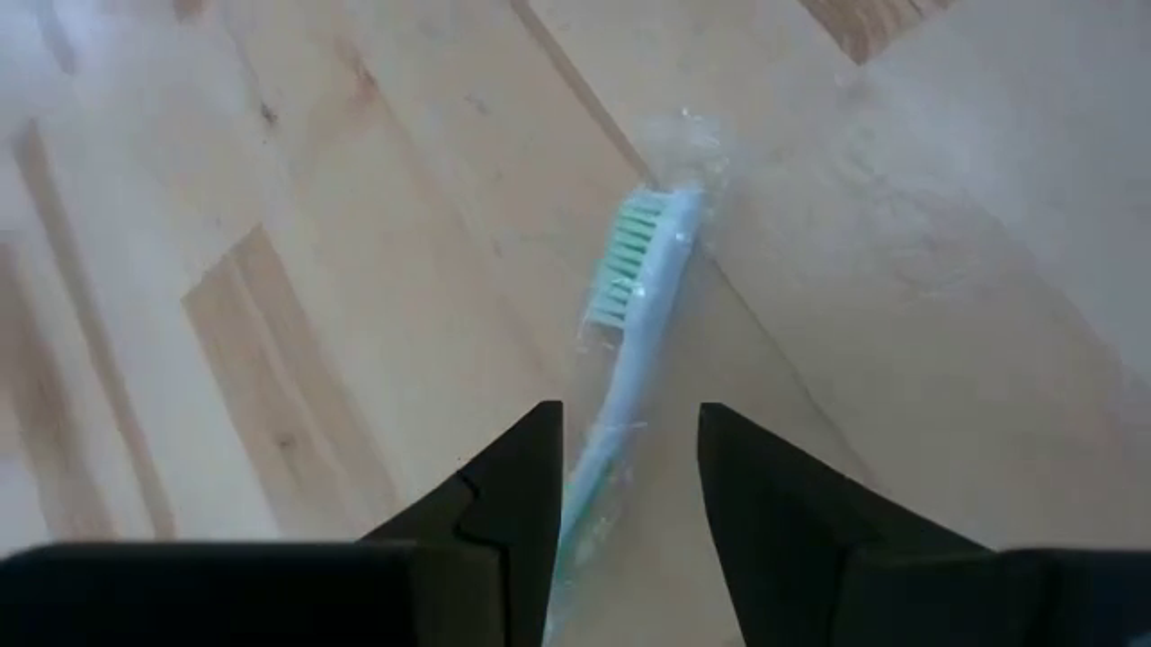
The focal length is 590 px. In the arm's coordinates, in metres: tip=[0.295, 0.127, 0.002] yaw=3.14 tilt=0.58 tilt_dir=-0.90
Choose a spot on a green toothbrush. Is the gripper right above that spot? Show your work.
Green toothbrush: pixel (628, 351)
Where the gripper would land: (650, 421)
Error right in the picture ≈ -0.003 m
Error up in the picture ≈ 0.015 m
Picture right, in the arm's axes = (cos(yaw), sin(yaw)) = (cos(3.14), sin(3.14)) = (-1.000, 0.002)
Picture up, in the arm's axes = (-sin(yaw), cos(yaw)) = (-0.002, -1.000)
Move = error right * picture right + error up * picture up = -0.003 * (-1.000, 0.002) + 0.015 * (-0.002, -1.000) = (0.003, -0.015) m
New position = tip + move = (0.295, 0.127) + (0.003, -0.015) = (0.298, 0.112) m
Distance to move = sqrt(0.003^2 + (-0.015)^2) = 0.015 m
Lined up (within 0.02 m)? 0.015 < 0.02, so yes
